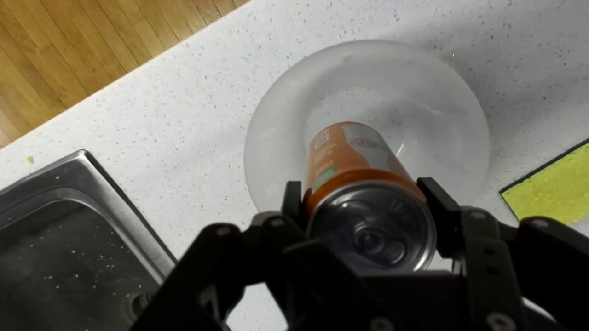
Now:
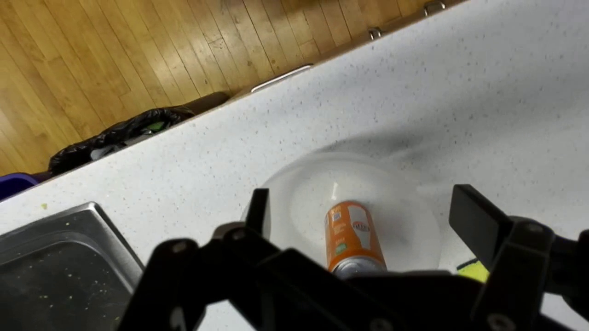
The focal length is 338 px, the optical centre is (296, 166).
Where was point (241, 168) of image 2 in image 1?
[245, 93]
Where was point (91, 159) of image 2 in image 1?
hidden
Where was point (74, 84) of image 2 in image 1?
[69, 72]
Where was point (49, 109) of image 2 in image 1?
[47, 101]
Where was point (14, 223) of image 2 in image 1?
[0, 182]
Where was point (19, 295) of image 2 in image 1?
[22, 278]
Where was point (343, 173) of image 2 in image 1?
[361, 88]
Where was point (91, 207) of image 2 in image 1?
[81, 155]
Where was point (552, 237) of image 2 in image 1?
on the gripper
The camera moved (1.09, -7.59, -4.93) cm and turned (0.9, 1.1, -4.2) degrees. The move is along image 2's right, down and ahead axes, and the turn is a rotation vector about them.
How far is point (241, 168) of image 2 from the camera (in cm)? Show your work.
Match in image 1: (245, 93)
Lens distortion: small
Without the rotation = (245, 93) rotated by (-0.9, -1.1, 4.2) degrees = (244, 95)
Disparity in y = 95 − 168 = -73 px
Pixels from centre = 95 − 166 = -71 px
Depth = (focal length × move down − pixels from centre × move ahead) / disparity = (338 × (-7.59) − (-71) × (-4.93)) / (-73) = (-2565.42 − 350.03) / (-73) = -2915.45 / (-73) = 39.9 cm
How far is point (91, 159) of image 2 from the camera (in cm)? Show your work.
Match in image 1: hidden, so can't triangulate
Estimated depth ≈ 84.3 cm
